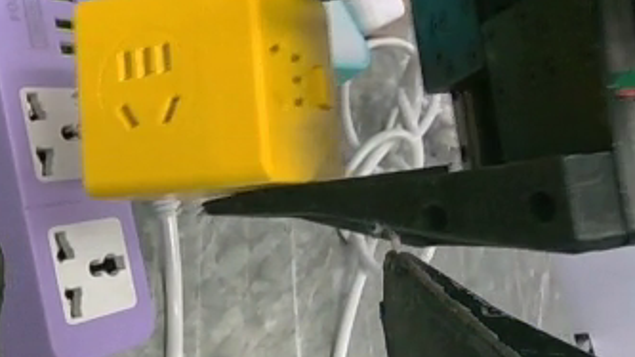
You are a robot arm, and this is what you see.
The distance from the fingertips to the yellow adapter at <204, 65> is 6 centimeters.
